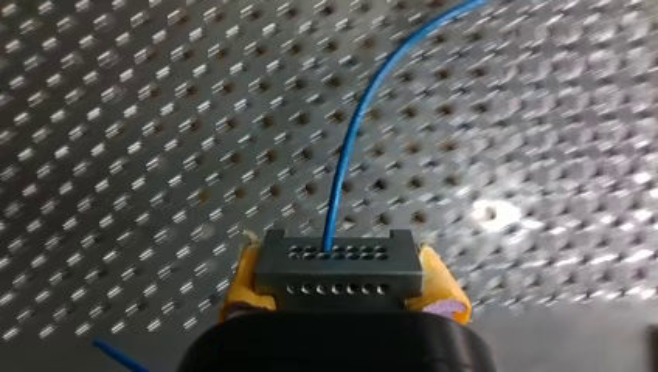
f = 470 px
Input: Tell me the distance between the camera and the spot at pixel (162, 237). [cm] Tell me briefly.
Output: 25.8 cm.
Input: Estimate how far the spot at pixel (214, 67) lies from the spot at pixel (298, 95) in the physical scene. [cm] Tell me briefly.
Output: Just about 4.8 cm.
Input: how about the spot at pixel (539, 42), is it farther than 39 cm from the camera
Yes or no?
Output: no
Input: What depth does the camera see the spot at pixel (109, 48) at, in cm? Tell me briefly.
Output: Somewhere near 25.5 cm.
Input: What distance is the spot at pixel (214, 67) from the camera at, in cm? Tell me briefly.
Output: Depth: 25.6 cm.
